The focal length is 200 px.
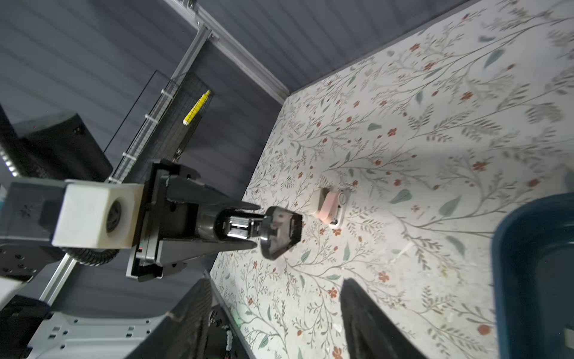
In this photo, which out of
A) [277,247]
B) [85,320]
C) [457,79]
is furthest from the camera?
[85,320]

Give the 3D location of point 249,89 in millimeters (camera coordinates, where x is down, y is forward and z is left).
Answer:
(-326, 825, 112)

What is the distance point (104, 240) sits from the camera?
0.355 feet

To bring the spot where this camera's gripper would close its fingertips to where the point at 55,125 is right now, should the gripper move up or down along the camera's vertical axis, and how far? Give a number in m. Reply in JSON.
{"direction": "up", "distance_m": 0.089}

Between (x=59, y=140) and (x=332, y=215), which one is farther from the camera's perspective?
(x=332, y=215)

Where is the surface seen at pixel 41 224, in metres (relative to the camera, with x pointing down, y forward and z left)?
(0.023, 0.097, 0.113)

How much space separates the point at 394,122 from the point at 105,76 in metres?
0.764

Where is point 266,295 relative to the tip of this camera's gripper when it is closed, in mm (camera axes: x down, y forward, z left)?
(200, 351, 22)

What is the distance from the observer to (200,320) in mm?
82

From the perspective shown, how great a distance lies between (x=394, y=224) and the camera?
30.2 centimetres

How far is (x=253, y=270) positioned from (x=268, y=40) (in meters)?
0.679

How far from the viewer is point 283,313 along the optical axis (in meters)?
0.390

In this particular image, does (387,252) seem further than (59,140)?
Yes

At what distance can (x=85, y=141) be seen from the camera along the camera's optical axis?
0.185 meters

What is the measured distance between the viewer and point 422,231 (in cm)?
27.1

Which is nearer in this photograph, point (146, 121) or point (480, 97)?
point (480, 97)

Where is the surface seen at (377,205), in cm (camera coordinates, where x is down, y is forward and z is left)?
(4.8, 33.6, -16.9)

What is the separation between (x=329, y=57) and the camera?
64.3 cm

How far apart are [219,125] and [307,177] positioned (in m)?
0.425

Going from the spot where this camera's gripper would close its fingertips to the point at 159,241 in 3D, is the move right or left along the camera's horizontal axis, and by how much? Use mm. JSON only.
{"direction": "left", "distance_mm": 97}

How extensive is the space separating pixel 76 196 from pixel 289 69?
0.786 metres

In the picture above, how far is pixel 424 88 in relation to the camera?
362 mm

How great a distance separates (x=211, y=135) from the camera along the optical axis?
0.747 m

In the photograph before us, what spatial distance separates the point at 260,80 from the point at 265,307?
0.752 metres

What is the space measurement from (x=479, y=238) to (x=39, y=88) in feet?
3.034

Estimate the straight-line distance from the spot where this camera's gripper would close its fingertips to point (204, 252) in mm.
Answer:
97

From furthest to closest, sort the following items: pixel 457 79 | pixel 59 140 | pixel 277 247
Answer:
pixel 457 79 > pixel 59 140 > pixel 277 247
